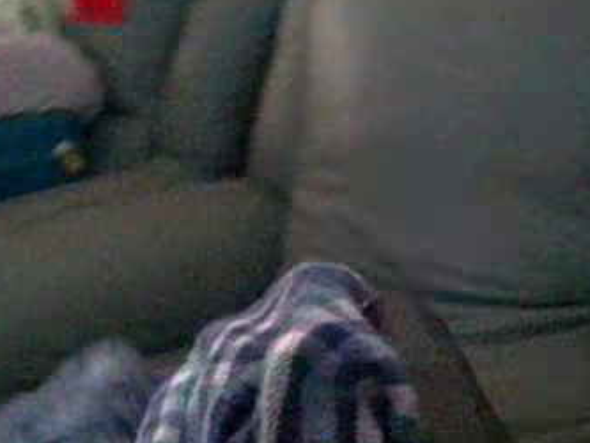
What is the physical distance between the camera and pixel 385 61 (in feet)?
2.705

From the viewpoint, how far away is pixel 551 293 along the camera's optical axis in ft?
2.398

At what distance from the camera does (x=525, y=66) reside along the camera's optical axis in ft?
2.318

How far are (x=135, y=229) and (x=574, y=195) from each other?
0.551 meters

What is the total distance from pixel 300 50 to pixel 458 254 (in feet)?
1.398

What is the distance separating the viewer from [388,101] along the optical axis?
81.8 cm

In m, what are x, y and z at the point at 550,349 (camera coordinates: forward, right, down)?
(0.728, 0.264, 0.133)

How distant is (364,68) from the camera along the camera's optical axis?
0.847m

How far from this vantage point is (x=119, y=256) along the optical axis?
3.013 ft

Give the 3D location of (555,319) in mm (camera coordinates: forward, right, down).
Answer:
(733, 270, 102)

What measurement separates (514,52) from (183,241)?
1.576 ft

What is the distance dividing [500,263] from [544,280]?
1.89 inches

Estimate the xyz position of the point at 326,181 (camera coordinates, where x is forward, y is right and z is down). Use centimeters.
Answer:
(90.0, 4.0, -4.8)

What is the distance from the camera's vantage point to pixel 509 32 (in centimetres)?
71.8

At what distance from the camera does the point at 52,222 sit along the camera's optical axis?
0.963m

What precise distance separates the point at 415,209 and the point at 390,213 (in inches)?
1.32

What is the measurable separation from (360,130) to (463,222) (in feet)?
0.559

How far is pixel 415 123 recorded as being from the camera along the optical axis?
79.3 centimetres
